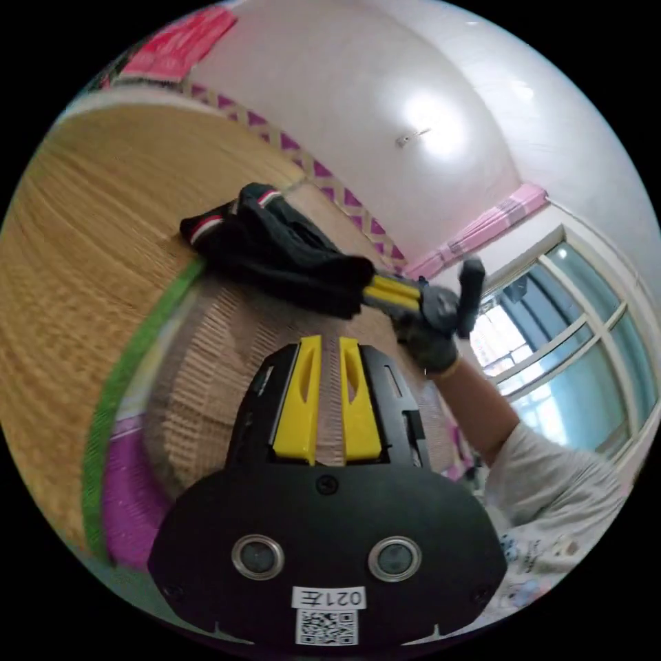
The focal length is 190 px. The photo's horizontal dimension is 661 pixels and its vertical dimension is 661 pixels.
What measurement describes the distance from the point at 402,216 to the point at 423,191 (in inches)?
13.63

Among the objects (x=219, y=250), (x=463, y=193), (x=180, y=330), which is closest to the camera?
(x=180, y=330)

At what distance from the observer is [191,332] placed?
0.17 metres

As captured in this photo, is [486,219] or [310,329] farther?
[486,219]

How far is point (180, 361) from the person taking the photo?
0.477 ft

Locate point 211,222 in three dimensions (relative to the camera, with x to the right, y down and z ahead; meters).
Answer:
(-0.156, -0.146, 0.194)

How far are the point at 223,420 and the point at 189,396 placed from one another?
38mm

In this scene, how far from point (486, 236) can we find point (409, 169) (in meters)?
1.03

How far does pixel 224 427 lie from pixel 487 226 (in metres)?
2.41

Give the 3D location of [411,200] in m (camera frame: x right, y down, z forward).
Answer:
(0.770, -1.344, 1.553)

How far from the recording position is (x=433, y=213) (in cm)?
162.1

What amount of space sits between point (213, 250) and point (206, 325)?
9.5 cm

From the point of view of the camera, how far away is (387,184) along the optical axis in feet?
4.76

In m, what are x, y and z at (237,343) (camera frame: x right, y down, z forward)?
(-0.110, 0.008, 0.206)

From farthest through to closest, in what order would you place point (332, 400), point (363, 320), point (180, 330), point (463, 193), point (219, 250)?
point (463, 193)
point (363, 320)
point (332, 400)
point (219, 250)
point (180, 330)

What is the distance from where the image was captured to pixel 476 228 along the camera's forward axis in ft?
4.90

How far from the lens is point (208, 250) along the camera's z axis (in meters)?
0.20

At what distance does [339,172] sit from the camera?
53.89 inches

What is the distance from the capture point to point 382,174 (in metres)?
1.38

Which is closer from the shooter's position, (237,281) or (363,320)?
(237,281)

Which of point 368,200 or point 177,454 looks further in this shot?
point 368,200

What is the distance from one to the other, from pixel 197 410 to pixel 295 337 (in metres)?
0.18

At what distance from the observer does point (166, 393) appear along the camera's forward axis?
122mm
